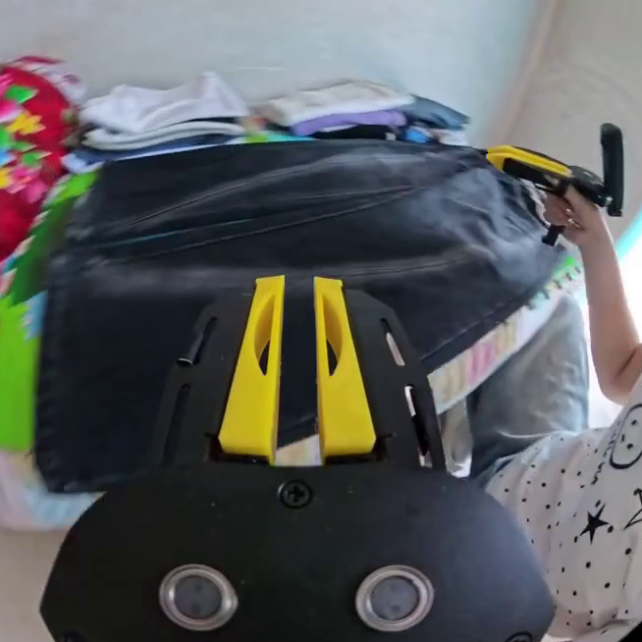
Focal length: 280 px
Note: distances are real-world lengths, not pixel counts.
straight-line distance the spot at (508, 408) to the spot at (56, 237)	97.2 centimetres.
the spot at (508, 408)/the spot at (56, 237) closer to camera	The spot at (56, 237).
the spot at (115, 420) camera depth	21.3 centimetres.
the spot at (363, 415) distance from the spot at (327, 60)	126.0 centimetres.
